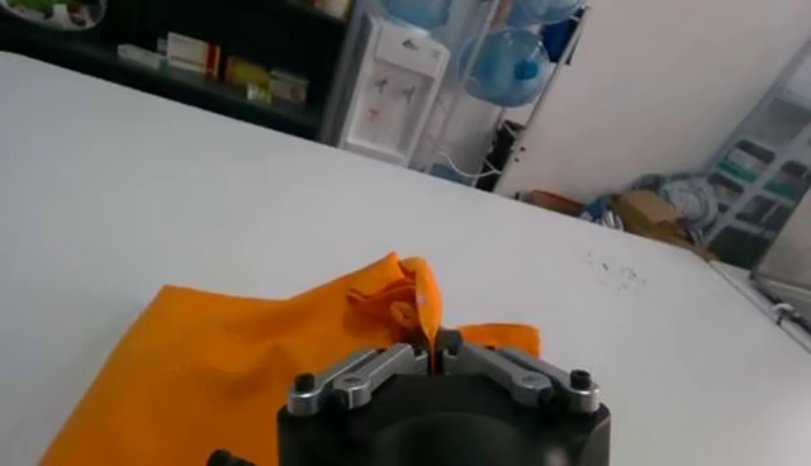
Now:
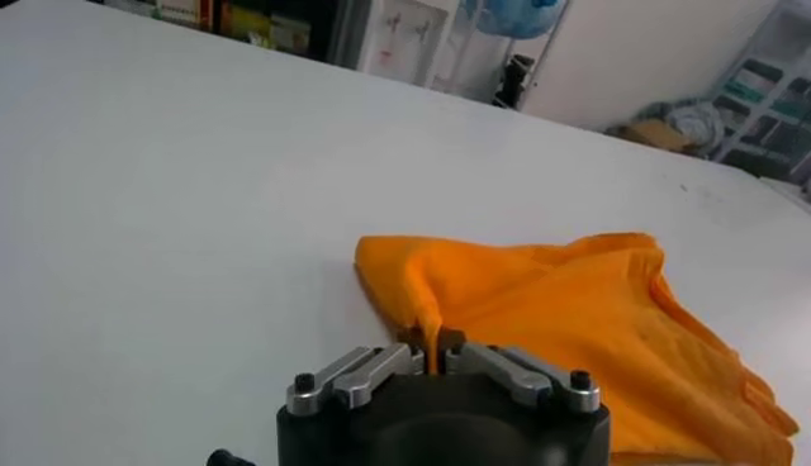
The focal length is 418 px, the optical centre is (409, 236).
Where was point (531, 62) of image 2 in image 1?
[520, 128]
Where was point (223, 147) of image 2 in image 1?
[84, 202]
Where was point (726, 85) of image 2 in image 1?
[721, 163]
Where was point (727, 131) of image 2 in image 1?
[721, 207]
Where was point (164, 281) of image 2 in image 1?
out of view
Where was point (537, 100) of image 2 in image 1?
[526, 165]
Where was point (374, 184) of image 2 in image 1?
[230, 247]
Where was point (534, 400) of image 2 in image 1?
on the gripper
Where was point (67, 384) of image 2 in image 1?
out of view
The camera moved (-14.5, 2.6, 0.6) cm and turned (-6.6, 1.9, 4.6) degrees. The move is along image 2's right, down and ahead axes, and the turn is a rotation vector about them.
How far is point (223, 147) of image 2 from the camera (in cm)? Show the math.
In image 1: (84, 202)
Lens distortion: small
Without the rotation = (84, 202) rotated by (6.6, -1.9, -4.6) degrees = (53, 179)
Shift in x = 53 - 223 = -170 px
Pixels from centre = 53 - 409 = -356 px
Depth = (focal length · move right - pixels from centre · move ahead) / shift = (418 · (-14.5) - (-356) · 0.6) / (-170) = (-6061 - (-213.6)) / (-170) = -5847.4 / (-170) = 34.4 cm
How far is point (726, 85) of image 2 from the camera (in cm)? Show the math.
In image 1: (721, 163)
Lens distortion: small
Without the rotation = (721, 163) rotated by (6.6, -1.9, -4.6) degrees = (700, 90)
Shift in x = 700 - 726 = -26 px
Pixels from centre = 700 - 409 = 291 px
Depth = (focal length · move right - pixels from centre · move ahead) / shift = (418 · (-14.5) - 291 · 0.6) / (-26) = (-6061 - 174.6) / (-26) = -6235.6 / (-26) = 239.8 cm
